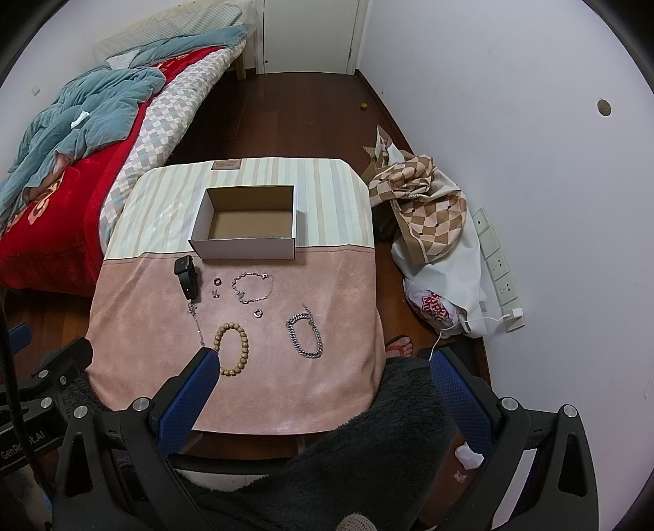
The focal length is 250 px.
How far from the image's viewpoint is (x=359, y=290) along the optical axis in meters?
0.448

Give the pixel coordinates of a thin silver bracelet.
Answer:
[254, 288]

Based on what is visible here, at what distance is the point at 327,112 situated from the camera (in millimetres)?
1484

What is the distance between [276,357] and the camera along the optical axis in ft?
1.260

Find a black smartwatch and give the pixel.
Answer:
(187, 277)

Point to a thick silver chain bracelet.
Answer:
(305,336)

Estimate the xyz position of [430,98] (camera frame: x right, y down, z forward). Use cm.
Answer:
(52.2, -89.0, 93.6)

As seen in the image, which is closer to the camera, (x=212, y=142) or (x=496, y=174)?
(x=496, y=174)

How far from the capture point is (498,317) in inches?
28.67

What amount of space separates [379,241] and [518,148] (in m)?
0.686

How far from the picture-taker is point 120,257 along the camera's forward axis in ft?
1.374

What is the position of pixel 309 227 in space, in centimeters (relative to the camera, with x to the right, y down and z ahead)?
(-3.2, -9.9, 49.4)

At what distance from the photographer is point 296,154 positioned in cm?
125.1

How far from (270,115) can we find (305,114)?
0.238 metres

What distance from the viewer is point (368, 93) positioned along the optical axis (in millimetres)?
1698

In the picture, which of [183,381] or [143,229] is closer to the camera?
[183,381]

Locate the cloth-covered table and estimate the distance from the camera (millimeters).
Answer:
(327, 392), 367 millimeters

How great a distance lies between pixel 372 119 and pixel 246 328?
5.527ft

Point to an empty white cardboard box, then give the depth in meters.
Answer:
(245, 247), 0.414 meters

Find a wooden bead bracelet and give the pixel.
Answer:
[233, 343]

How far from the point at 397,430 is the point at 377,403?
0.071 meters

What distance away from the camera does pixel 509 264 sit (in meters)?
0.672

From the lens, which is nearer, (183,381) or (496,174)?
(183,381)
